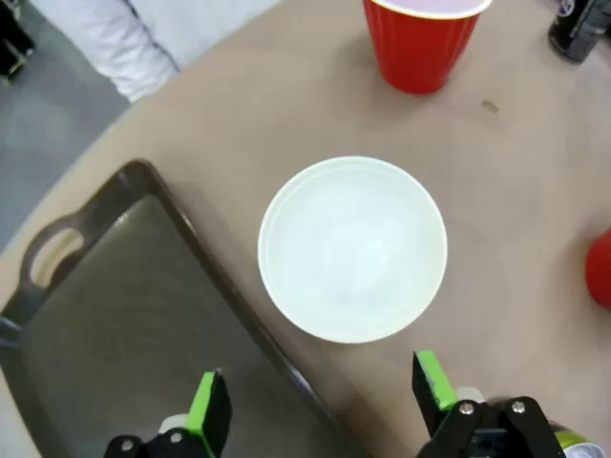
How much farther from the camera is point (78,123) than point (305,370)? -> about 37.4 inches
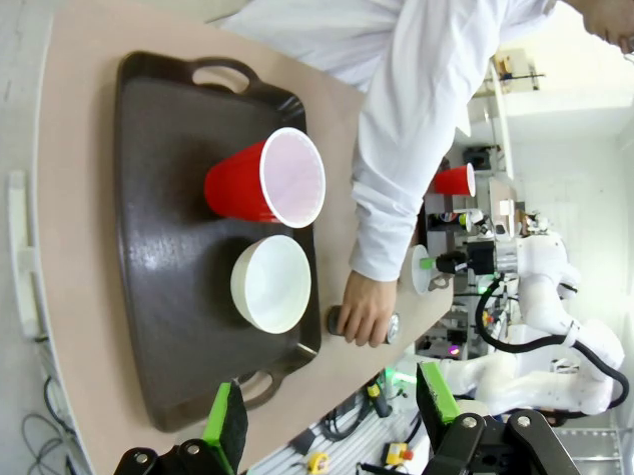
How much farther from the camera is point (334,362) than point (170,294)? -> about 9.6 inches
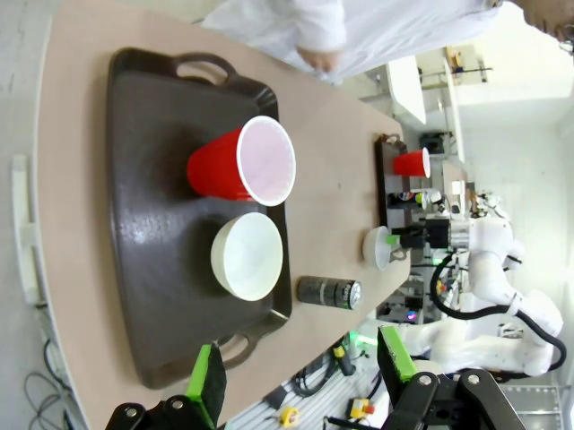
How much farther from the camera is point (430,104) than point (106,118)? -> about 151.2 inches
